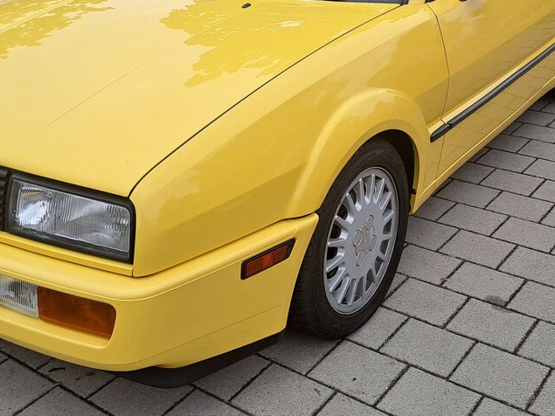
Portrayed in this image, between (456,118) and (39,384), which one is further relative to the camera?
(456,118)

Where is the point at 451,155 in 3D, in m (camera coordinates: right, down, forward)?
(0.71, -0.22, 3.24)

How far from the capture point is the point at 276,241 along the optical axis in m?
2.20

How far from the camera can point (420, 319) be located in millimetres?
2896

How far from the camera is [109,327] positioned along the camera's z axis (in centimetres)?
199

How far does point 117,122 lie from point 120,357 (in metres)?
0.62

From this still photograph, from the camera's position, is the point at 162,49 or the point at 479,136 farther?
the point at 479,136

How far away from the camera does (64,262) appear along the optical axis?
6.64ft

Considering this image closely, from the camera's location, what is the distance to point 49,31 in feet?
8.92

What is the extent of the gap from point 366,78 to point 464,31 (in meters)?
0.77

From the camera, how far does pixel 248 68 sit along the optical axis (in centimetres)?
234

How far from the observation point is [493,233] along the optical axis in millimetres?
3491

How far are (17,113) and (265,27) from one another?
2.95ft

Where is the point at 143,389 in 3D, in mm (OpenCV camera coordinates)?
(-424, 569, 2517)

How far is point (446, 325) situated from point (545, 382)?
0.40 m

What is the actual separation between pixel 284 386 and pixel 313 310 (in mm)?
259

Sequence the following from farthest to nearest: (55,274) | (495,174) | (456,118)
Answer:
(495,174), (456,118), (55,274)

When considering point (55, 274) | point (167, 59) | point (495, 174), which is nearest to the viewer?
point (55, 274)

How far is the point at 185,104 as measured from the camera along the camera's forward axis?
7.12 ft

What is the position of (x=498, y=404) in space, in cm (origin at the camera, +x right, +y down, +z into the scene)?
(66, 59, 247)

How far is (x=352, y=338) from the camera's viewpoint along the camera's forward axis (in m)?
2.78

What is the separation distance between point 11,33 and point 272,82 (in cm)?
108

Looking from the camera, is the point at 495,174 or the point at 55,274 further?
the point at 495,174
